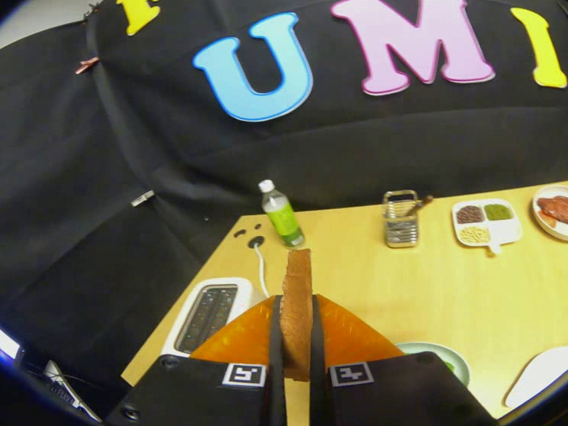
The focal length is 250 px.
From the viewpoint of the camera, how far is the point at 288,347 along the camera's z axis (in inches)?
3.87

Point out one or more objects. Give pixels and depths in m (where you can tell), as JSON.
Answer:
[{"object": "round meat plate", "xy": [564, 212]}, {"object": "worktop", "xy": [415, 288], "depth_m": 0.401}, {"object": "pale tray", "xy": [541, 373]}, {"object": "divided dish", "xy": [486, 222], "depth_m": 0.412}, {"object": "green bottle", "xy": [282, 214], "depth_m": 0.603}, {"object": "metal rack", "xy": [401, 218], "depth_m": 0.490}]

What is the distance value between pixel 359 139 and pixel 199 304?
0.563 meters

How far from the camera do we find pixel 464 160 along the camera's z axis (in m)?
0.525

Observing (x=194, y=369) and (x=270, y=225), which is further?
(x=270, y=225)

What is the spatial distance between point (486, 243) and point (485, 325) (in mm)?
202

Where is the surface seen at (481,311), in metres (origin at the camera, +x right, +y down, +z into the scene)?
(0.326, 0.200, 0.291)

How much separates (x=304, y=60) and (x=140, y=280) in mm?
1030

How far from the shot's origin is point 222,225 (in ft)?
3.413

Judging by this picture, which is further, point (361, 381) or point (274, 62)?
point (274, 62)

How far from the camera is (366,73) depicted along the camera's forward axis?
0.477m

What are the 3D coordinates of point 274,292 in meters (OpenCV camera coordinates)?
(-0.023, 0.203, 0.531)

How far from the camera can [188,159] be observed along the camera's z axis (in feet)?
2.807

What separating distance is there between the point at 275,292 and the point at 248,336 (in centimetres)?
45.4

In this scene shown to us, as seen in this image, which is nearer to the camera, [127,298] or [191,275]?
[127,298]

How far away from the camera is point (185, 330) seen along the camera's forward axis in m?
0.316

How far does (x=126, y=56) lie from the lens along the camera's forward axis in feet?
1.991

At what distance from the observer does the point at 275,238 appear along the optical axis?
714 mm
